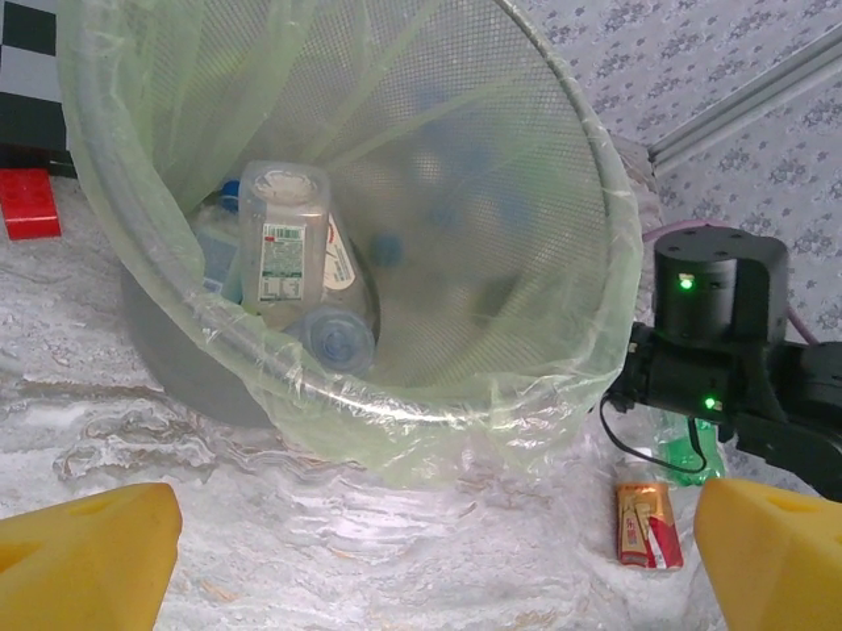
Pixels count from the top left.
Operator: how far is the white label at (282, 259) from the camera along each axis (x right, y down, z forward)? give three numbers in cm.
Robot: (-9.9, -3.9, 35.2)
